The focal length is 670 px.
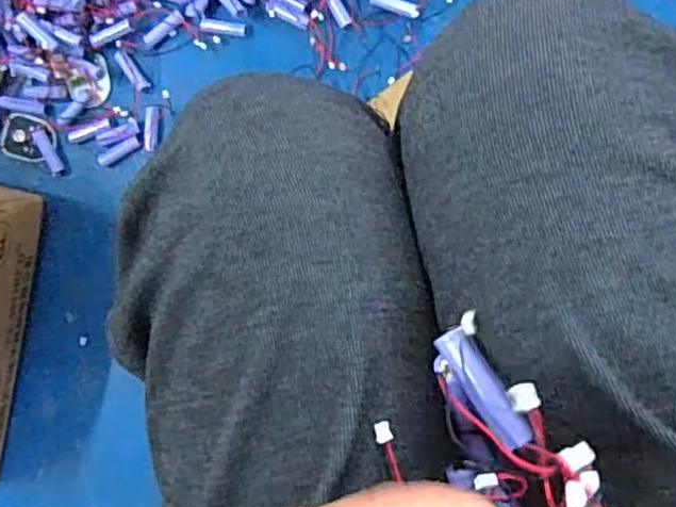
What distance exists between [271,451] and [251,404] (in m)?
0.020

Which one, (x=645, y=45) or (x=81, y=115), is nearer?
(x=645, y=45)

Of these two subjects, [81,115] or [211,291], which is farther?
[81,115]

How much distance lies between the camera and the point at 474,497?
0.594 feet

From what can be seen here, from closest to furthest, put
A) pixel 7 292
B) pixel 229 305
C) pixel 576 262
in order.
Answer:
1. pixel 576 262
2. pixel 229 305
3. pixel 7 292

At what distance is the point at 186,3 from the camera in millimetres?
693

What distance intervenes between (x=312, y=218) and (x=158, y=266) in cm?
6.9

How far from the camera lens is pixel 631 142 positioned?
8.90 inches

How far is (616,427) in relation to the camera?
0.800 feet

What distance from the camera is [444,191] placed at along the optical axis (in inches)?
10.11

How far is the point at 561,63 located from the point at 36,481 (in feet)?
2.437

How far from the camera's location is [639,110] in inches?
8.99

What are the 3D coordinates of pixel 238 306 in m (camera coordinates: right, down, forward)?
(-0.038, 0.020, 0.256)

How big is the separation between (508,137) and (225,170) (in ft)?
0.345

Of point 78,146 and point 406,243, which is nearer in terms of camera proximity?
point 406,243

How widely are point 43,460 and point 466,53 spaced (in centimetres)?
70.7

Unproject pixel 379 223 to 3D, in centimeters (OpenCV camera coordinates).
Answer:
(1.6, -1.2, 26.9)

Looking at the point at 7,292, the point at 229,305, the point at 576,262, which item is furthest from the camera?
the point at 7,292

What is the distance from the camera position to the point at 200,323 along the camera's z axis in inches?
10.43

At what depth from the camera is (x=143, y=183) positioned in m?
0.282

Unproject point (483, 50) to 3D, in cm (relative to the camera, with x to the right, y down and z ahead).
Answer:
(5.3, -7.4, 24.1)

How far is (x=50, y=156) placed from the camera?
727 mm

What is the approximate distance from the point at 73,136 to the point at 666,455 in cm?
66.1
